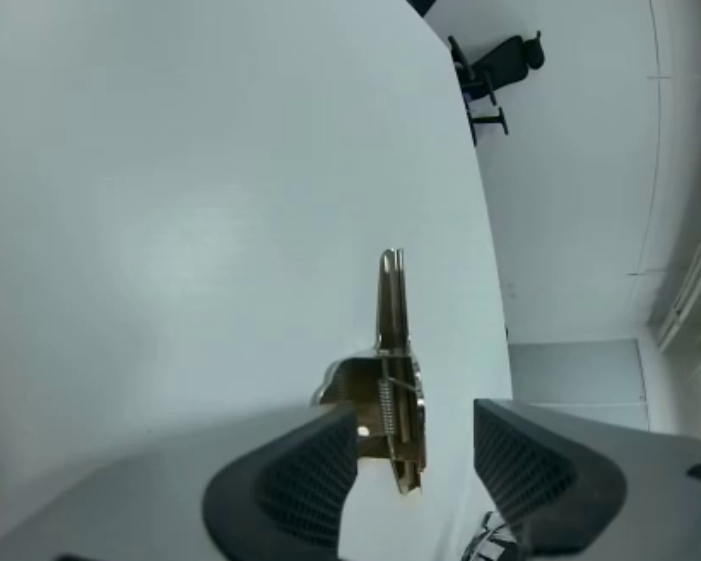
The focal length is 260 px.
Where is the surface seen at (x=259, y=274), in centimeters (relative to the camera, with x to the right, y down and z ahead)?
(-4.4, -0.3, 12.7)

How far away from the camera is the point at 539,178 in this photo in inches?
76.28

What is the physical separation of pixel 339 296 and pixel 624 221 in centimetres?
327.5

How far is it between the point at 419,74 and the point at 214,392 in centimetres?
37.2

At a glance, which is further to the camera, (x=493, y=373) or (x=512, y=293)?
(x=512, y=293)

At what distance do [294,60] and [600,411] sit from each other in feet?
14.72

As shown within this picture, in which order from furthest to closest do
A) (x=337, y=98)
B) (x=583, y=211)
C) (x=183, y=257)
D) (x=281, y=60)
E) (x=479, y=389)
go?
(x=583, y=211) → (x=479, y=389) → (x=337, y=98) → (x=281, y=60) → (x=183, y=257)

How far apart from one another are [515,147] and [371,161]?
246.5 centimetres

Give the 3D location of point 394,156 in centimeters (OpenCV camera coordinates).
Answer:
(3.5, -11.2, 21.7)

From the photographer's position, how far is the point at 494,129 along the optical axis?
1836 mm

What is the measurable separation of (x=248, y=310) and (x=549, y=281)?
374.4 cm

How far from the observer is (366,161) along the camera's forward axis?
18.9cm

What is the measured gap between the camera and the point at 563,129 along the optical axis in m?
1.51

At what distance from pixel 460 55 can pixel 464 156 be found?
3.516ft

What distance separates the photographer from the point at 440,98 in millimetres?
310

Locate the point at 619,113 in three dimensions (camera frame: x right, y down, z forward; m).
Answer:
(2.067, -1.413, 1.134)

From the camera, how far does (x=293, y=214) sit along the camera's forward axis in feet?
0.47

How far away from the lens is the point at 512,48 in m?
1.15

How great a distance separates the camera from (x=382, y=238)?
200mm

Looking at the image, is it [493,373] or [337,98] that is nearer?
[337,98]

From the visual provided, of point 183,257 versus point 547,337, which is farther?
point 547,337

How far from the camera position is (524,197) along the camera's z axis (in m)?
2.16

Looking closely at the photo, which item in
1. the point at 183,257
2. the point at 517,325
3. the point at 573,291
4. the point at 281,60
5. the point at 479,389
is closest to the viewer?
the point at 183,257
